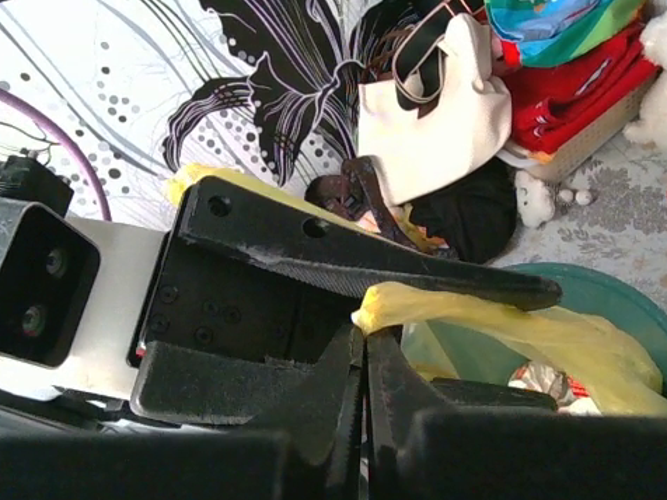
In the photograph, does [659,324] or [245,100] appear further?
[245,100]

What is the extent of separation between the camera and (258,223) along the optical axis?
162 mm

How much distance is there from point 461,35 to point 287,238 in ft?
2.20

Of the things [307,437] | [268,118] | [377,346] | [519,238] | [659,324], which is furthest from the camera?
[268,118]

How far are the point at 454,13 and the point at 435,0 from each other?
5.1cm

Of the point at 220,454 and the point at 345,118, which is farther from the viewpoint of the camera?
the point at 345,118

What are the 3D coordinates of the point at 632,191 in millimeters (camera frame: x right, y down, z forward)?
(405, -80, 715)

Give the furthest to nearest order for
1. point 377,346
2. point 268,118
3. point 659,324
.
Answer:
point 268,118, point 659,324, point 377,346

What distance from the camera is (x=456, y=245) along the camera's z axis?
0.80m

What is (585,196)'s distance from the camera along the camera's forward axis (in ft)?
2.45

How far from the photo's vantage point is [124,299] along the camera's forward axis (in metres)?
0.16

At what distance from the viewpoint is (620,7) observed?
701 mm

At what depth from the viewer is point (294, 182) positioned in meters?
0.94

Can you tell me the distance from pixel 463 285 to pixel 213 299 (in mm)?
75

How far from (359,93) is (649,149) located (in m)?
0.45

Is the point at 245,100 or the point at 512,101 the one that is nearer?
the point at 512,101

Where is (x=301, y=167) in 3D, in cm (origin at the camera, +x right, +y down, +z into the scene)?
(-5.2, -14.0, 93.4)

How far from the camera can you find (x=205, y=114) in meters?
0.81

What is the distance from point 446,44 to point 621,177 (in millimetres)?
307

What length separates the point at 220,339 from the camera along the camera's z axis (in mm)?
168

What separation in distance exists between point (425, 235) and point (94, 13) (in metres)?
0.53

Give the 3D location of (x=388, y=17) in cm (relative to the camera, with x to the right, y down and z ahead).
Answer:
(9.2, -38.3, 90.2)

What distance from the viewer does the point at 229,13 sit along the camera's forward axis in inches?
30.15
